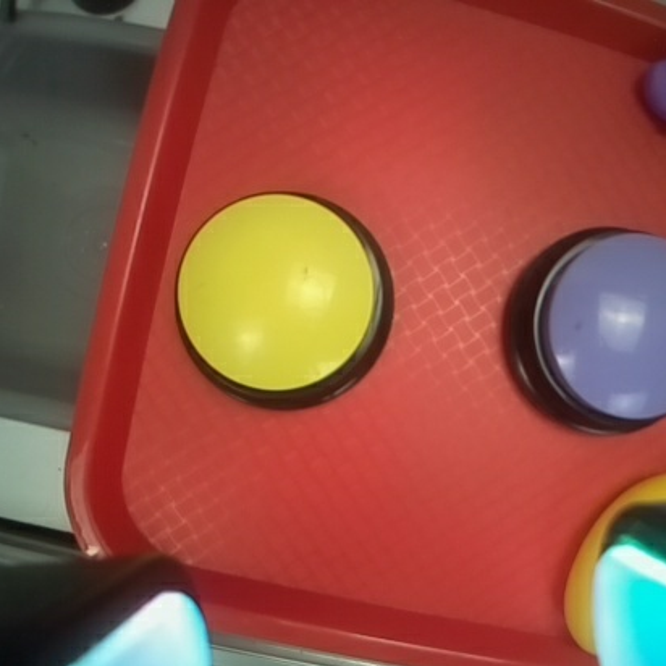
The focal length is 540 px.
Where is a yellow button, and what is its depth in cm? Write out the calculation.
Location: (283, 278)
Edge pixels: (179, 290), (389, 304)
Size in pixels = √((389 - 179)² + (304 - 290)²) = 210 px
Real size ≈ 7.5 cm
Distance from the camera = focal length × real size / size in pixels = 540 × 7.5 / 210 = 19.3 cm
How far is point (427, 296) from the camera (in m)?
0.23
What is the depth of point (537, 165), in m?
0.23
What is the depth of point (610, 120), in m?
0.23
